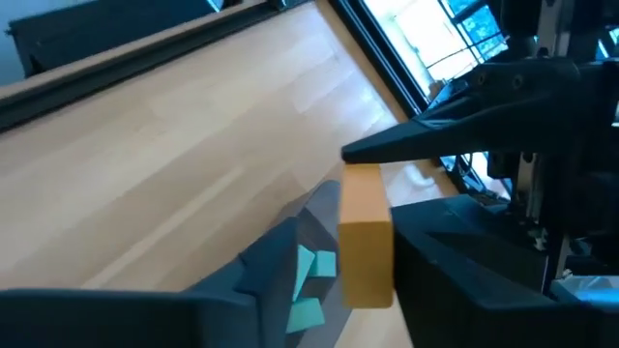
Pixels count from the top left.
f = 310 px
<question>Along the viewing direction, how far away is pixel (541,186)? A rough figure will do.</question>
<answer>Close to 0.14 m.</answer>
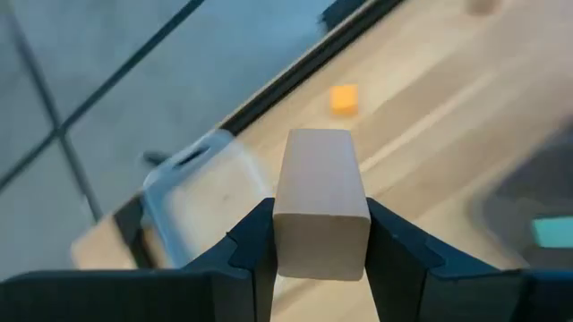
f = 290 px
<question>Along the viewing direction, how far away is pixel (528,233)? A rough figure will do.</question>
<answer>Close to 0.32 m.</answer>
